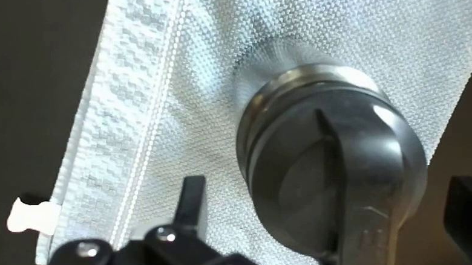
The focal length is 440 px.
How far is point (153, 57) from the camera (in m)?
0.402
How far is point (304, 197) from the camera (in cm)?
17.1
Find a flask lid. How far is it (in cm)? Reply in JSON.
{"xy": [350, 173], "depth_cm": 14.4}
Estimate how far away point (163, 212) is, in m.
0.450
